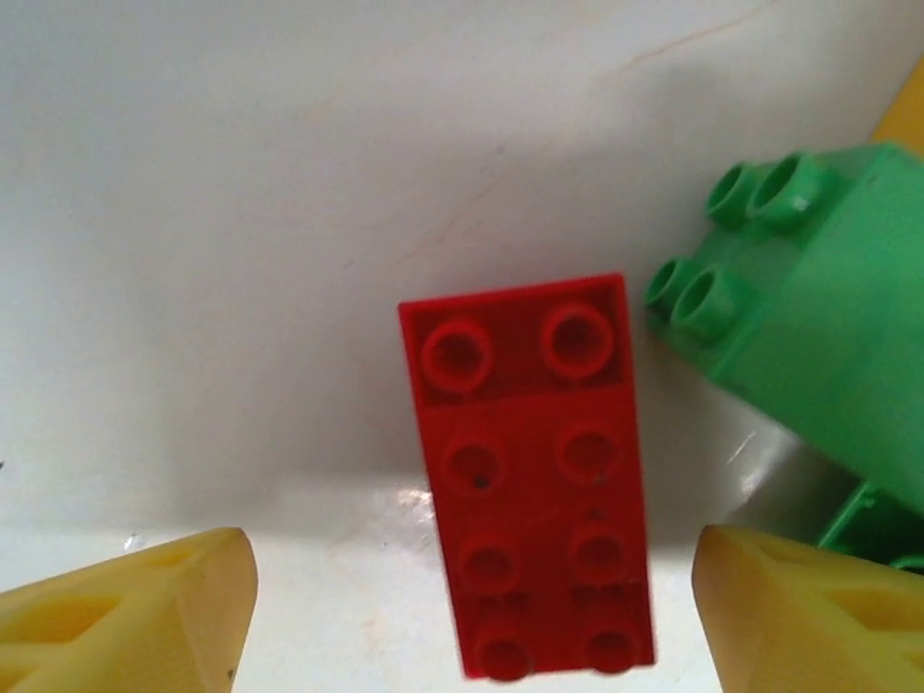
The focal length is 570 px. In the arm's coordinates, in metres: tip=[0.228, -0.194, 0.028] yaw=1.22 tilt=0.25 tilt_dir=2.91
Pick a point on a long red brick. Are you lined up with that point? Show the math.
Long red brick: pixel (527, 478)
Spot straight below the gripper: (472, 557)
Offset right in the image ≈ 0.009 m
Offset up in the image ≈ 0.017 m
Image right, in the arm's axes = (cos(yaw), sin(yaw)) = (cos(1.22), sin(1.22)) = (0.344, 0.939)
Image up, in the arm's axes = (-sin(yaw), cos(yaw)) = (-0.939, 0.344)
Move = offset right × image right + offset up × image up = 0.009 × (0.344, 0.939) + 0.017 × (-0.939, 0.344) = (-0.013, 0.014) m
Target = tip + move = (0.228, -0.194) + (-0.013, 0.014) = (0.215, -0.180) m
Distance to move = √((-0.013)² + 0.014²) = 0.019 m
Lined up (within 0.02 m)? 0.019 < 0.02, so yes
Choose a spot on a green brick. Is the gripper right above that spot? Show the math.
Green brick: pixel (823, 332)
Spot straight below the gripper: (472, 557)
Offset right in the image ≈ 0.042 m
Offset up in the image ≈ 0.041 m
Image right, in the arm's axes = (cos(yaw), sin(yaw)) = (cos(1.22), sin(1.22)) = (0.344, 0.939)
Image up, in the arm's axes = (-sin(yaw), cos(yaw)) = (-0.939, 0.344)
Move = offset right × image right + offset up × image up = 0.042 × (0.344, 0.939) + 0.041 × (-0.939, 0.344) = (-0.024, 0.054) m
Target = tip + move = (0.228, -0.194) + (-0.024, 0.054) = (0.204, -0.140) m
Distance to move = √((-0.024)² + 0.054²) = 0.059 m
Lined up (within 0.02 m)? 0.059 ≥ 0.02, so no
